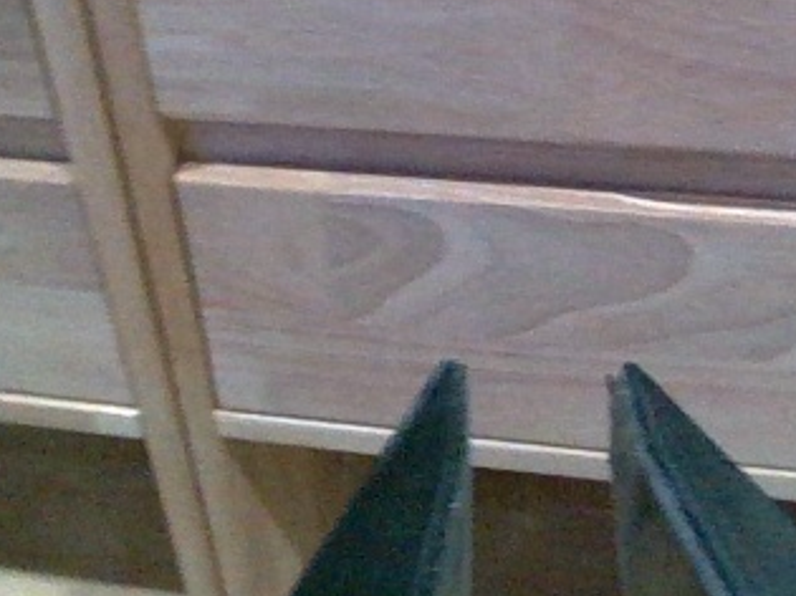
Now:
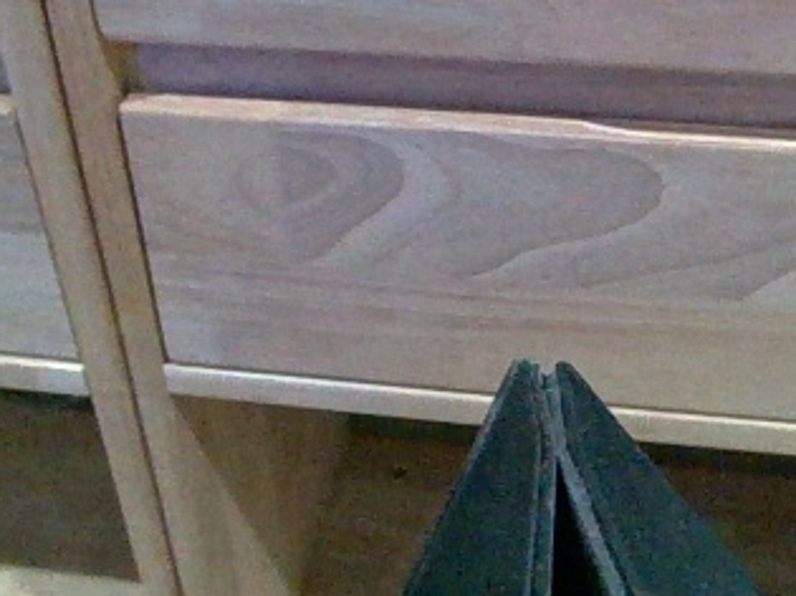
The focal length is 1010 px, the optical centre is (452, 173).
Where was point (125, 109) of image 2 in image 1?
[179, 179]
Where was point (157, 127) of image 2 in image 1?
[210, 196]
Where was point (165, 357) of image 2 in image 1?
[216, 403]
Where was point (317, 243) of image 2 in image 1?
[362, 303]
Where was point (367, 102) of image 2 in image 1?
[411, 174]
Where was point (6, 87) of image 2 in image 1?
[67, 157]
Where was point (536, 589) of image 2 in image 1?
on the gripper
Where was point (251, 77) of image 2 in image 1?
[300, 150]
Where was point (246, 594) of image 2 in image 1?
out of view
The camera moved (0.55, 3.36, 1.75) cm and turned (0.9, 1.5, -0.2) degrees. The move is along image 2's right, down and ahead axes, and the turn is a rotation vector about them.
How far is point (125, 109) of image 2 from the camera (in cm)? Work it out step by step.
Same point in image 1: (179, 179)
Lens distortion: small
With the camera's turn undone = (179, 179) rotated by (-0.9, -1.5, 0.2) degrees = (150, 194)
Shift in y = 194 − 109 = 85 px
Pixels from centre = 194 − 173 = 21 px
Depth = (focal length × move down − pixels from centre × move ahead) ÷ shift = (1010 × 3.36 − 21 × 1.75) ÷ 85 = (3393.6 − 36.75) ÷ 85 = 3356.85 ÷ 85 = 39.5 cm
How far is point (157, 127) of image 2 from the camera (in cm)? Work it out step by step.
Same point in image 1: (210, 196)
Lens distortion: small
With the camera's turn undone = (210, 196) rotated by (-0.9, -1.5, 0.2) degrees = (182, 211)
Shift in y = 211 − 127 = 84 px
Pixels from centre = 211 − 173 = 38 px
Depth = (focal length × move down − pixels from centre × move ahead) ÷ shift = (1010 × 3.36 − 38 × 1.75) ÷ 84 = (3393.6 − 66.5) ÷ 84 = 3327.1 ÷ 84 = 39.6 cm
